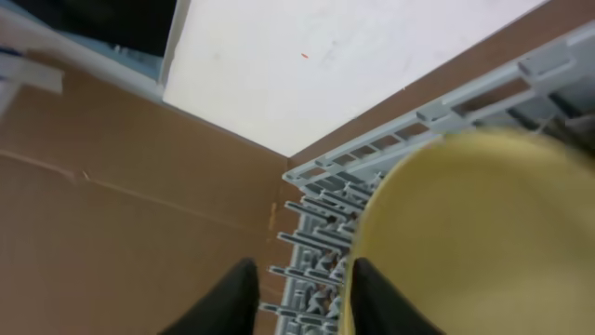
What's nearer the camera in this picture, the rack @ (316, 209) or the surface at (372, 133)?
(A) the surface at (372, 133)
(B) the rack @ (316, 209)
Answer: A
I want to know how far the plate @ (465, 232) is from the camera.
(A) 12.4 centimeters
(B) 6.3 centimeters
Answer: A
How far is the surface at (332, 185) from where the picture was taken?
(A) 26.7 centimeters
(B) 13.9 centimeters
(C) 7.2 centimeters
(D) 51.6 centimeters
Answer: D
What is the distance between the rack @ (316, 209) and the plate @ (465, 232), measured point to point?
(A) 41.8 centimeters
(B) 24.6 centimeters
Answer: A
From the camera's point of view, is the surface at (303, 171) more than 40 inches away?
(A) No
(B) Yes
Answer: A
